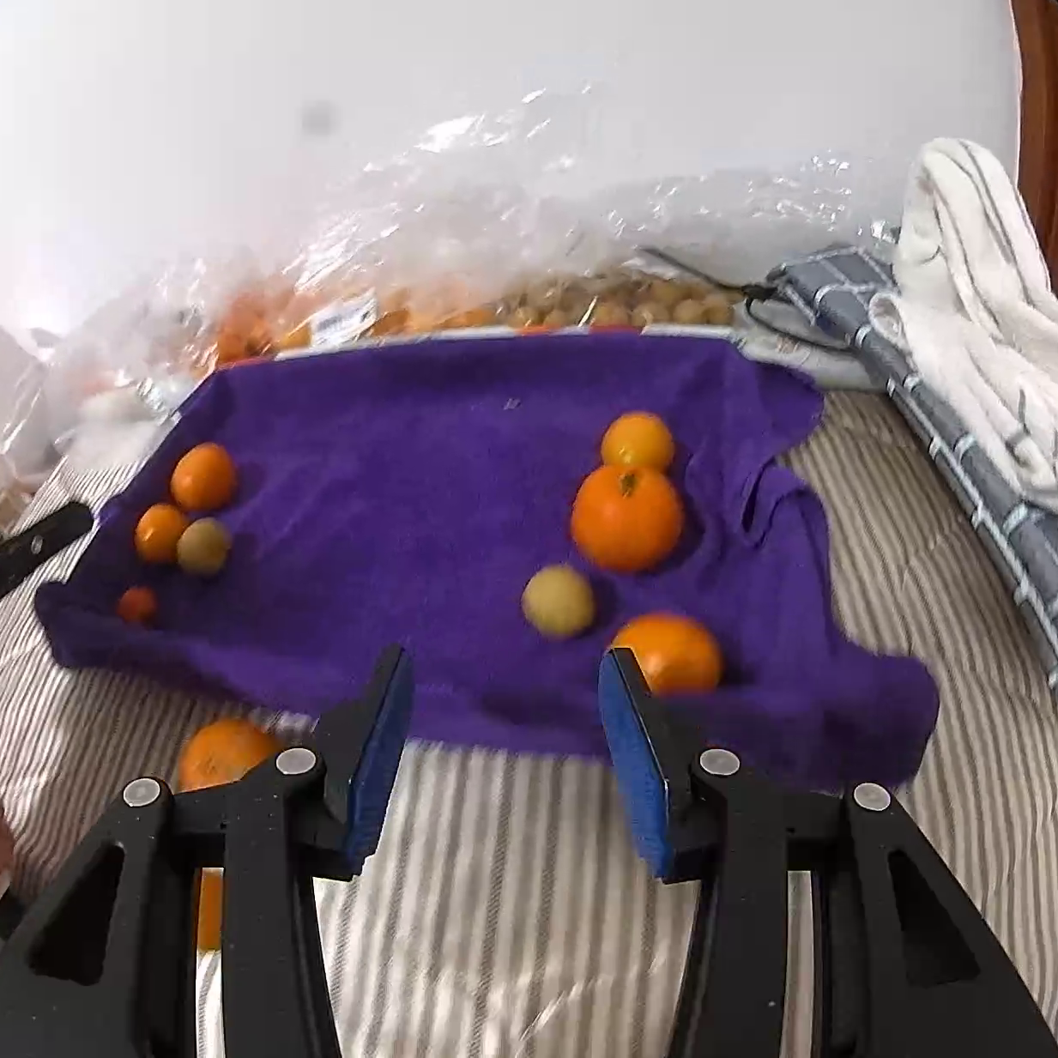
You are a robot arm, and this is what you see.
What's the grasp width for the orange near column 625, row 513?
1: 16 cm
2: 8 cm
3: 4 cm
3
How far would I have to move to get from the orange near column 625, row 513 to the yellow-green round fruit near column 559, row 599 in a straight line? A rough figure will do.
4 cm
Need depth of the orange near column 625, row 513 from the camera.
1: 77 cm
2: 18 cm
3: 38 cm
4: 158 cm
2
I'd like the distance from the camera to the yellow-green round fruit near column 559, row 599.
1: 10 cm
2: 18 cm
2
